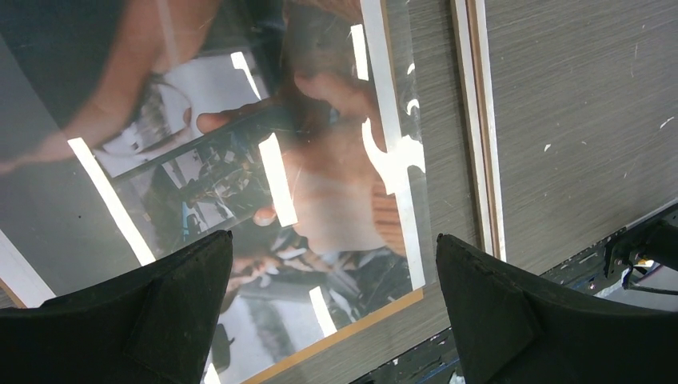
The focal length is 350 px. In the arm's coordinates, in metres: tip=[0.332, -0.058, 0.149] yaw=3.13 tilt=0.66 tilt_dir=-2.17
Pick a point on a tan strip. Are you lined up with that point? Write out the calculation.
Tan strip: pixel (415, 295)
Where the gripper would land, going straight down: (267, 165)
Error right in the picture ≈ 0.153 m
Error up in the picture ≈ -0.164 m
Picture right, in the arm's axes = (cos(yaw), sin(yaw)) = (cos(3.13), sin(3.13)) = (-1.000, 0.012)
Picture up, in the arm's axes = (-sin(yaw), cos(yaw)) = (-0.012, -1.000)
Move = error right × picture right + error up × picture up = 0.153 × (-1.000, 0.012) + (-0.164) × (-0.012, -1.000) = (-0.151, 0.166) m
Goal = tip + move = (0.332, -0.058) + (-0.151, 0.166) = (0.181, 0.108) m
Length of the move = √((-0.151)² + 0.166²) = 0.224 m
Lined up (within 0.02 m)? 0.224 ≥ 0.02, so no
